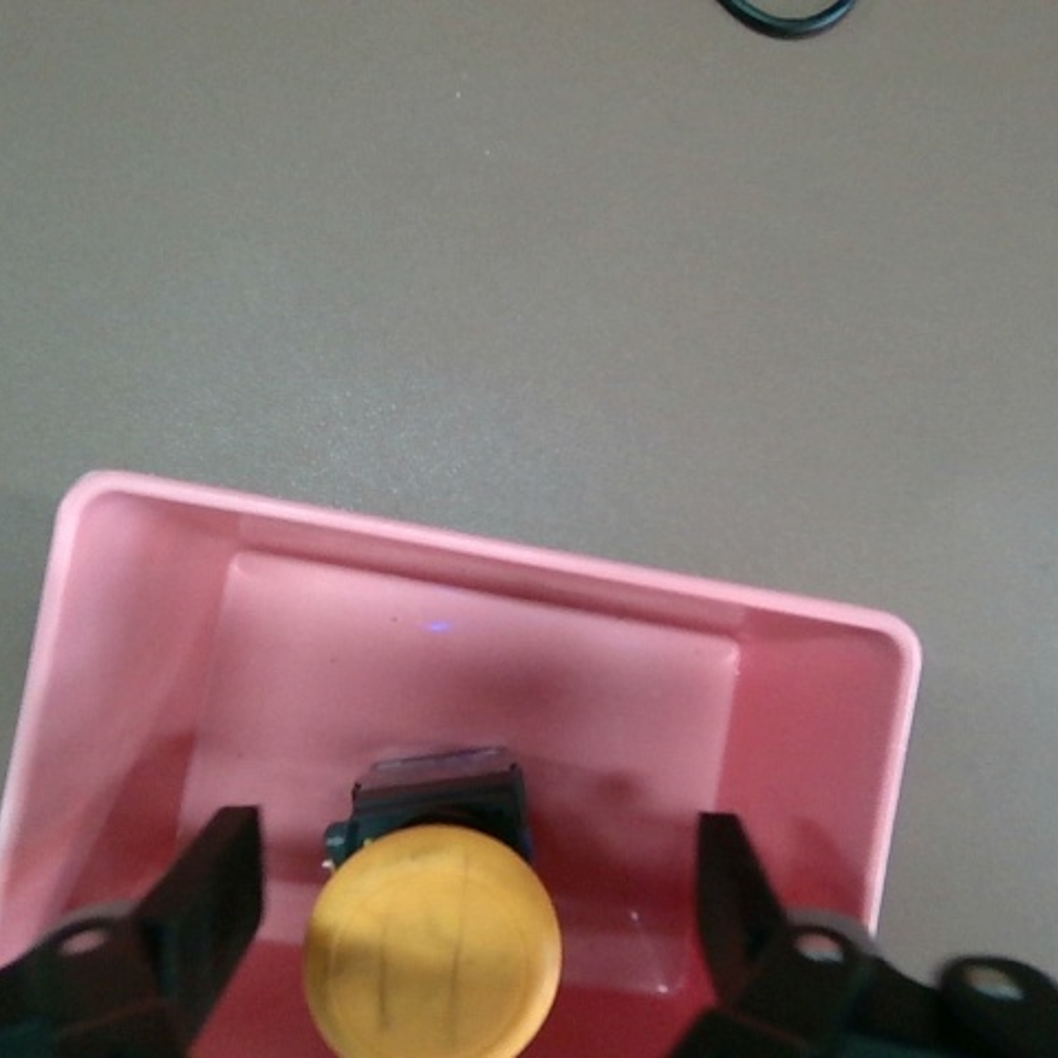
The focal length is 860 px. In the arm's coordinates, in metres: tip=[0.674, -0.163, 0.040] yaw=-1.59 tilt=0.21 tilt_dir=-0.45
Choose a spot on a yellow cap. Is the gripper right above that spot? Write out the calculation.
Yellow cap: pixel (433, 953)
Where the gripper would land: (487, 842)
Error right in the picture: about -0.009 m
Error up in the picture: about -0.004 m
Picture right, in the arm's axes = (cos(yaw), sin(yaw)) = (cos(-1.59), sin(-1.59)) = (-0.019, -1.000)
Picture up, in the arm's axes = (-sin(yaw), cos(yaw)) = (1.000, -0.019)
Move = error right * picture right + error up * picture up = -0.009 * (-0.019, -1.000) + (-0.004) * (1.000, -0.019) = (-0.004, 0.009) m
New position = tip + move = (0.674, -0.163) + (-0.004, 0.009) = (0.670, -0.154) m
Length of the move = sqrt((-0.004)^2 + 0.009^2) = 0.010 m
Lined up (within 0.02 m)? 0.010 < 0.02, so yes
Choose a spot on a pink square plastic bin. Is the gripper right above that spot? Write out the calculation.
Pink square plastic bin: pixel (241, 649)
Where the gripper would land: (487, 842)
Error right in the picture: about -0.057 m
Error up in the picture: about 0.036 m
Picture right, in the arm's axes = (cos(yaw), sin(yaw)) = (cos(-1.59), sin(-1.59)) = (-0.019, -1.000)
Picture up, in the arm's axes = (-sin(yaw), cos(yaw)) = (1.000, -0.019)
Move = error right * picture right + error up * picture up = -0.057 * (-0.019, -1.000) + 0.036 * (1.000, -0.019) = (0.037, 0.056) m
New position = tip + move = (0.674, -0.163) + (0.037, 0.056) = (0.711, -0.107) m
Length of the move = sqrt(0.037^2 + 0.056^2) = 0.067 m
Lined up (within 0.02 m)? 0.067 >= 0.02, so no
